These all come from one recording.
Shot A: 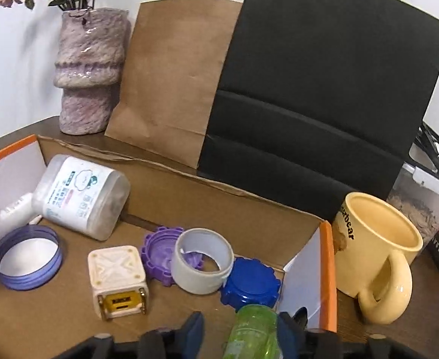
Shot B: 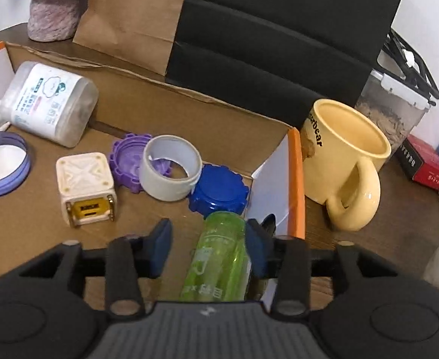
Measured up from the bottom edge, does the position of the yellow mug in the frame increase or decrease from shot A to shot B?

increase

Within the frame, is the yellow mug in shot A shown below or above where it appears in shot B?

below

